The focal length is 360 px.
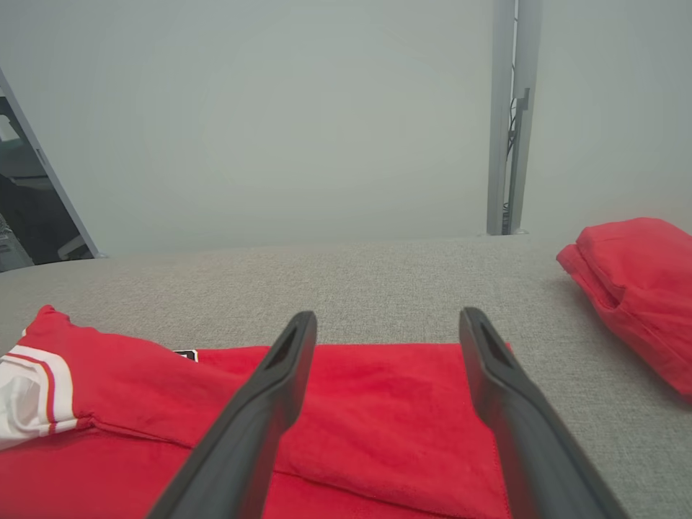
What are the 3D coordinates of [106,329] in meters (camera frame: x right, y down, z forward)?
(-0.237, 0.069, 0.374)

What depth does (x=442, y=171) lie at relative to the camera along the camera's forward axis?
677mm

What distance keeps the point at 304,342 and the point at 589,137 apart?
2.335ft

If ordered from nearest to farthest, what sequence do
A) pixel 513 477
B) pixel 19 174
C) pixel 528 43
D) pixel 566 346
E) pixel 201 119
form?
pixel 513 477 → pixel 566 346 → pixel 528 43 → pixel 201 119 → pixel 19 174

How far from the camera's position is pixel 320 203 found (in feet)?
2.509

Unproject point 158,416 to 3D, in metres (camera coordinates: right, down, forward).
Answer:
(-0.121, 0.102, 0.242)

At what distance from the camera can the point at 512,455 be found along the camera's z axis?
66mm

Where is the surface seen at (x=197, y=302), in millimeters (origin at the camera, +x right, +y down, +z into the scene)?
(-154, 45, 390)

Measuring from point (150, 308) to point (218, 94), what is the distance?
465mm

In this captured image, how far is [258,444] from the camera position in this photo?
0.070 m

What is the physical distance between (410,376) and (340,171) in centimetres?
54.9

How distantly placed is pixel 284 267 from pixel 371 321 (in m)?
0.165

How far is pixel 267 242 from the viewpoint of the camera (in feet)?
2.741

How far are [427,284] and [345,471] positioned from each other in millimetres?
196

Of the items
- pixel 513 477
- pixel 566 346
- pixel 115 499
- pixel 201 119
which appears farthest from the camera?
pixel 201 119

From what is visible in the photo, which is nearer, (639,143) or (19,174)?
(639,143)

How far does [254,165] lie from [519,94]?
0.521 meters

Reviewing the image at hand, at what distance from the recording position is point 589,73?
54.8cm

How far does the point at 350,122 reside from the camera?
667mm

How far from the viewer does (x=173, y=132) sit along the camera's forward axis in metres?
0.747

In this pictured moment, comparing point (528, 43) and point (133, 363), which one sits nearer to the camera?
point (133, 363)

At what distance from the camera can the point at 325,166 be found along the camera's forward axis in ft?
2.364
